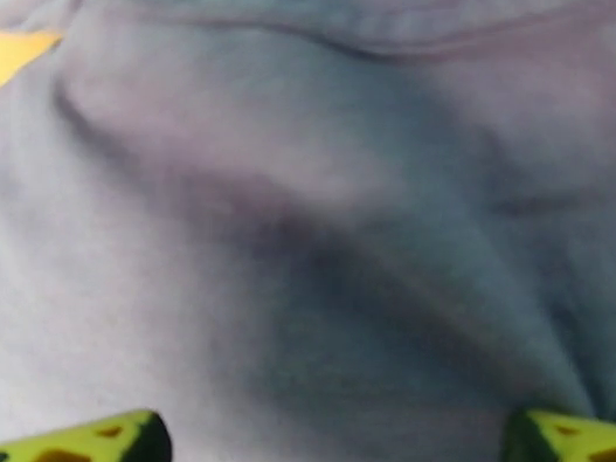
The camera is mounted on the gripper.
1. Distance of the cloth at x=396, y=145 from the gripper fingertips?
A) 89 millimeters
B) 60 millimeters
B
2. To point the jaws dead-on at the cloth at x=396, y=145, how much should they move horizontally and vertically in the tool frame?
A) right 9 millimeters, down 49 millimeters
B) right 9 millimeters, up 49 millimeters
B
